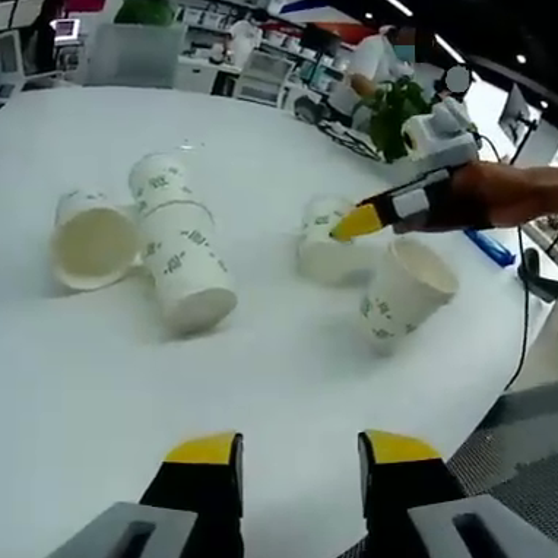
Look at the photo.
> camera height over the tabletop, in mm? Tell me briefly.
The lens's height over the tabletop is 199 millimetres.
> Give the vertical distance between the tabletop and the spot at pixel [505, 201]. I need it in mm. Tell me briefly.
The spot at pixel [505, 201] is 178 millimetres above the tabletop.
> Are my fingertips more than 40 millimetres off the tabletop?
yep
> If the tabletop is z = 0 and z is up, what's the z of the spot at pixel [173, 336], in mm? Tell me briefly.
The spot at pixel [173, 336] is 0 millimetres above the tabletop.
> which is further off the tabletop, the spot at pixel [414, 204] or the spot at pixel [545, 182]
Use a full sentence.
Of the spot at pixel [414, 204] and the spot at pixel [545, 182], the spot at pixel [545, 182] is higher.
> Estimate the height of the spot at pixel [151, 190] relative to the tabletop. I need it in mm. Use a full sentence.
Measured up from the tabletop, the spot at pixel [151, 190] is at 55 millimetres.
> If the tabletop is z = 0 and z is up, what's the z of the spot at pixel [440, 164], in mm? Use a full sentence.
Measured up from the tabletop, the spot at pixel [440, 164] is at 168 millimetres.
